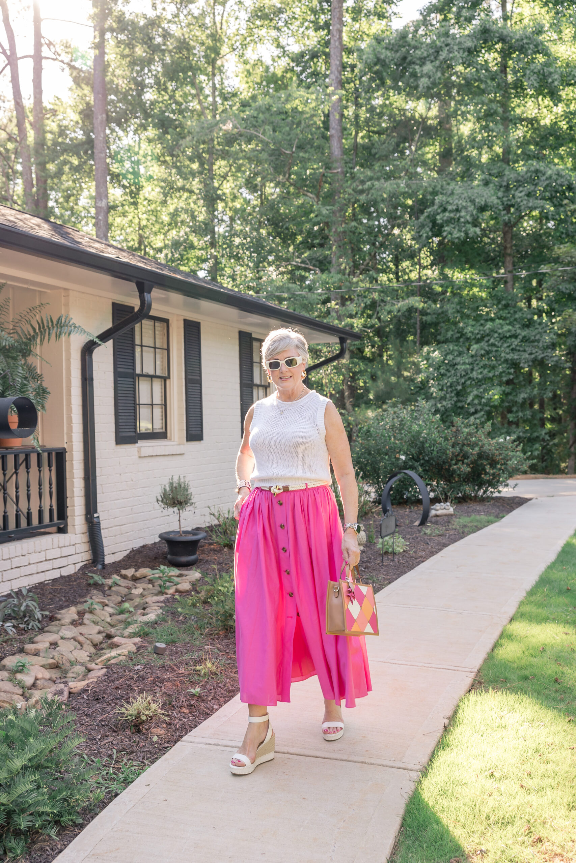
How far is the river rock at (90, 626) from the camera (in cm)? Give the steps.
Edges: (75, 628), (103, 628)
Physical size ~ 19.4 cm
Size in the image = 103 - 75 = 28 px
Focal length ~ 690 px
Depth = focal length * physical size / size in the image = 690 * 19.4 / 28 = 478.1 cm
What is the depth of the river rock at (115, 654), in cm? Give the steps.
Edges: (95, 663), (133, 645)
Physical size ~ 25.9 cm
Size in the image = sqrt((133 - 95)**2 + (663 - 645)**2) = 42 px
Depth = focal length * physical size / size in the image = 690 * 25.9 / 42 = 425.5 cm
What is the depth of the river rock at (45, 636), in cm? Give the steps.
Edges: (33, 639), (60, 638)
Physical size ~ 18.4 cm
Size in the image = sqrt((60 - 33)**2 + (639 - 638)**2) = 27 px
Depth = focal length * physical size / size in the image = 690 * 18.4 / 27 = 470.2 cm
